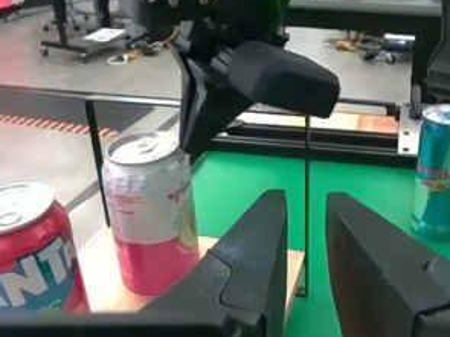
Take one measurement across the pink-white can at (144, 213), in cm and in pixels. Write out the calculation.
True size ≈ 6.5 cm
Edges: (110, 218), (193, 208)
Size in pixels = sqrt((193 - 110)^2 + (218 - 208)^2) = 84 px
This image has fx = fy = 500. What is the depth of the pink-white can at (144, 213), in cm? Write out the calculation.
Depth = focal length * true size / size in pixels = 500 * 6.5 / 84 = 38.7 cm
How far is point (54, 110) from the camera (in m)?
3.157
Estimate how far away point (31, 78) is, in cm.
373.3
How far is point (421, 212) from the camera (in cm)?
51.9
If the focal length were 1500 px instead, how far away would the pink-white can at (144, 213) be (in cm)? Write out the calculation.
Depth = focal length * true size / size in pixels = 1500 * 6.5 / 84 = 116.1 cm
